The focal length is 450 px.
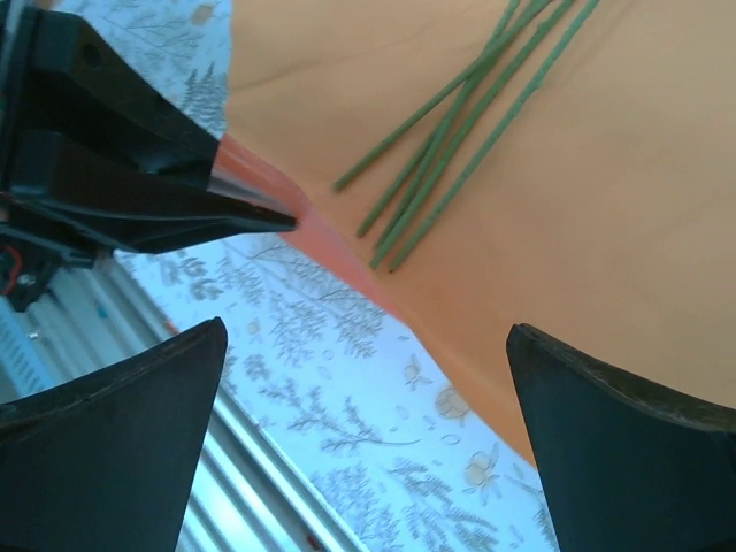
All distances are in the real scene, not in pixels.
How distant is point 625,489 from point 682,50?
241 millimetres

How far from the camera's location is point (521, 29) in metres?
0.264

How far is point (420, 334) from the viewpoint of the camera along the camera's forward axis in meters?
0.263

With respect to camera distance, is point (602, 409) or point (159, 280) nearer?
point (602, 409)

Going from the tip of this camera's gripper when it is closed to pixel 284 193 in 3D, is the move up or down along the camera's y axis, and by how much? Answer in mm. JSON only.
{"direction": "up", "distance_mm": 59}

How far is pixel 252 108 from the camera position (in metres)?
0.343

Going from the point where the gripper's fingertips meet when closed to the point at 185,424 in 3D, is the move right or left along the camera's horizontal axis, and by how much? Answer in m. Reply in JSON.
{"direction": "left", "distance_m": 0.047}

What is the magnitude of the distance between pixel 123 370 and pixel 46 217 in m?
0.117

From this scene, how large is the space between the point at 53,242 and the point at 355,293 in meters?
0.160

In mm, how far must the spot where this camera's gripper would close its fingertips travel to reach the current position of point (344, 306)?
138

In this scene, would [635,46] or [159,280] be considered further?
[159,280]

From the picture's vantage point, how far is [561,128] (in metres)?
0.248

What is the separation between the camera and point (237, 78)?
355mm

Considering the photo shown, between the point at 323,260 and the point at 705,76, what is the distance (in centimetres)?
22.7

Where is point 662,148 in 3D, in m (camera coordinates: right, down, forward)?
(0.148, -0.063, 0.226)

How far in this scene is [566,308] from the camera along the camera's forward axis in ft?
0.767

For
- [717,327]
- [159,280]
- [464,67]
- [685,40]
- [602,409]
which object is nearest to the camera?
[602,409]

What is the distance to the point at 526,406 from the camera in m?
0.133

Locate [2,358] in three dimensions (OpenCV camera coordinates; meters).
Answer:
(-0.346, 0.079, 0.422)

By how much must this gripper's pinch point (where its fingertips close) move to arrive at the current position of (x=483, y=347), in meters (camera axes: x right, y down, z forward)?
(0.064, 0.021, 0.099)

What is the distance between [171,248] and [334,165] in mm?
122

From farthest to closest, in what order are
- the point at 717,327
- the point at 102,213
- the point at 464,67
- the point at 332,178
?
1. the point at 332,178
2. the point at 464,67
3. the point at 717,327
4. the point at 102,213

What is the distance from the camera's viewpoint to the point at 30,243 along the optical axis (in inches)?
16.40

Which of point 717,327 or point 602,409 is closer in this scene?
point 602,409

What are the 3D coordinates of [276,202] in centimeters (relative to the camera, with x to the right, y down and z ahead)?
(-4.7, -3.6, 22.7)

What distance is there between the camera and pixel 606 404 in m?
0.088

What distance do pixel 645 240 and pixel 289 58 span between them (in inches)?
10.62
